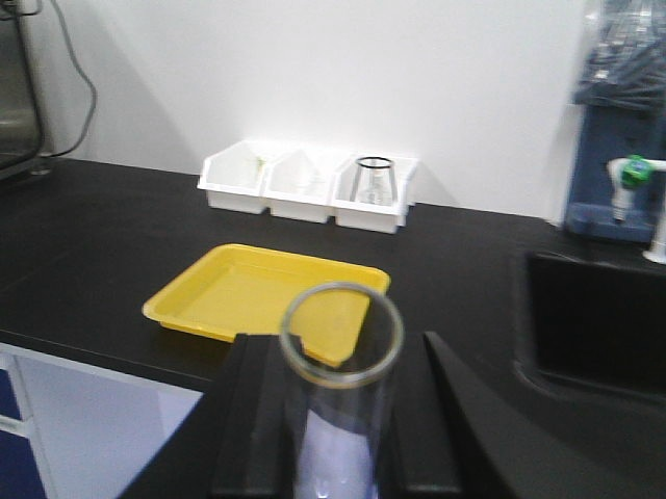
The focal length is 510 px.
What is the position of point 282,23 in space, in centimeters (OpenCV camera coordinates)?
(-11.6, -49.5, 121.6)

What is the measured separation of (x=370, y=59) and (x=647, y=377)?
0.89 m

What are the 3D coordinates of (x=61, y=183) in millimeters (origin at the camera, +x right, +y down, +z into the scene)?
(-709, -132, 1363)

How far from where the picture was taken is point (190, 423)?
92mm

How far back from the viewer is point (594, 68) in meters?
1.00

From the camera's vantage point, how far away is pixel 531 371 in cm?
70.3

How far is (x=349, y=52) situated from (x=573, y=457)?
47.63 inches

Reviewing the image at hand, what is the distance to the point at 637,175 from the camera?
799 millimetres

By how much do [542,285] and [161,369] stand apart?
737 mm

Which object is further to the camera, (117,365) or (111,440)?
(111,440)

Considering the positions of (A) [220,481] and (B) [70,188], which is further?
(B) [70,188]

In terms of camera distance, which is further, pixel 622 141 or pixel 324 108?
pixel 324 108

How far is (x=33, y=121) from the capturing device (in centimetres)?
136.6

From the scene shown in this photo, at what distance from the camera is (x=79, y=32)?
1.38m

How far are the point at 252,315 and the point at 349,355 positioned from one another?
29.08 inches

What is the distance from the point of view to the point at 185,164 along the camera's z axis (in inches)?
56.89

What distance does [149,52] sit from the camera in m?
1.34
